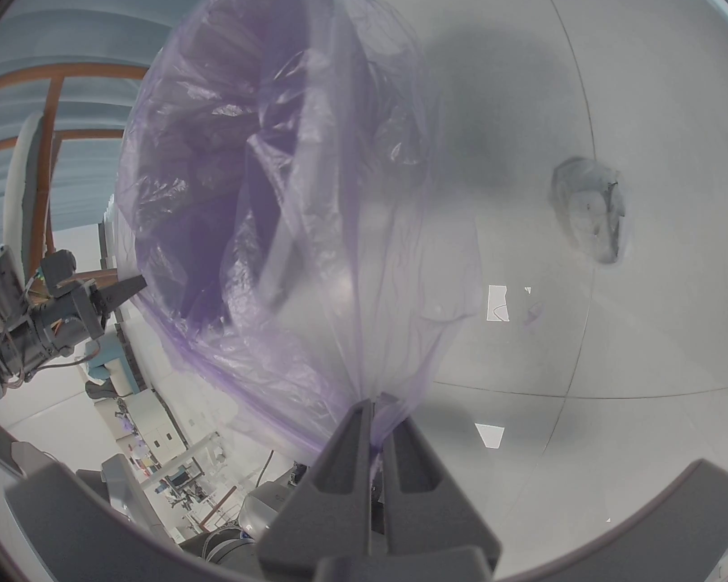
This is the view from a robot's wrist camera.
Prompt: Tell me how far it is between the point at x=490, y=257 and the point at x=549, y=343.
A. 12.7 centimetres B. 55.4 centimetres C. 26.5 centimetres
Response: A

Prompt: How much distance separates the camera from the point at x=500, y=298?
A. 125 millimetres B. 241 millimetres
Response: B

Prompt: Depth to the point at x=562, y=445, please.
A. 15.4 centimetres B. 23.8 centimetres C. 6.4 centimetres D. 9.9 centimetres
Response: B

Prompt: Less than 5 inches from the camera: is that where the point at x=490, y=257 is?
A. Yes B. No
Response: B

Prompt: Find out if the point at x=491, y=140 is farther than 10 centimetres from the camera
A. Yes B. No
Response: A

